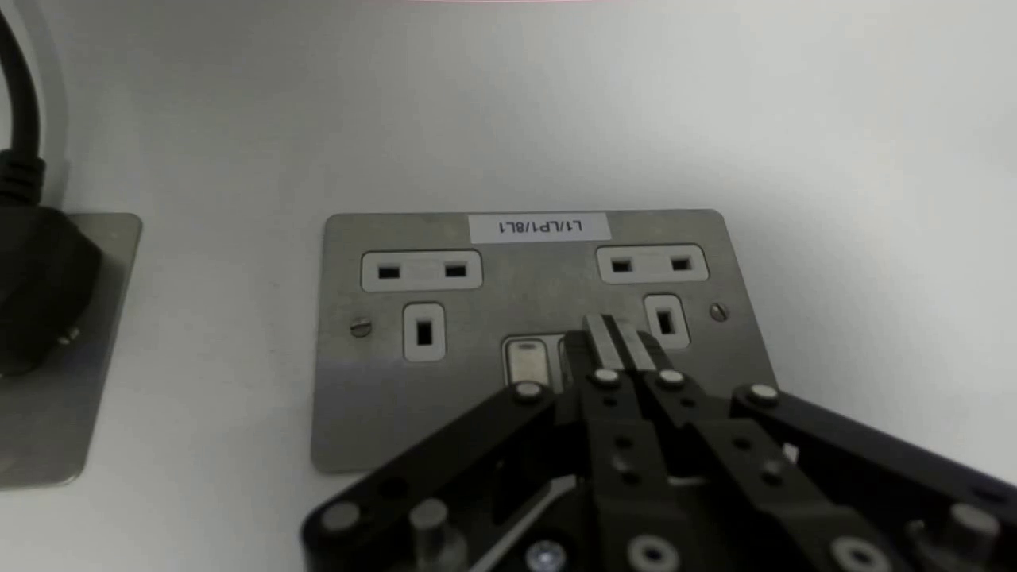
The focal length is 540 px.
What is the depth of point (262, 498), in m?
0.149
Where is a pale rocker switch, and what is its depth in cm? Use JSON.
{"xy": [527, 363], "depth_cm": 17.3}
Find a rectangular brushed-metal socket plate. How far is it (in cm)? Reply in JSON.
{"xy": [537, 299], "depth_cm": 18.4}
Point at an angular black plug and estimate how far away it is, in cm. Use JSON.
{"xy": [40, 281], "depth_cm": 14.8}
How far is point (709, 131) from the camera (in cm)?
22.7
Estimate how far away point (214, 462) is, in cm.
15.1
